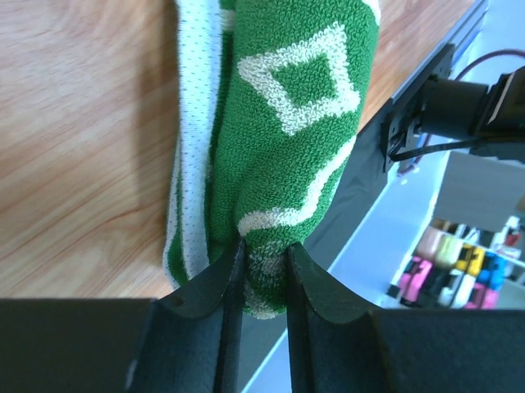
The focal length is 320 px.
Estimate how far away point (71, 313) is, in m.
0.03
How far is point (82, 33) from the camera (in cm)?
9.2
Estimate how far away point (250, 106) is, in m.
0.12
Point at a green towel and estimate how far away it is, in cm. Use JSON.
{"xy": [274, 71], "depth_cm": 11.9}
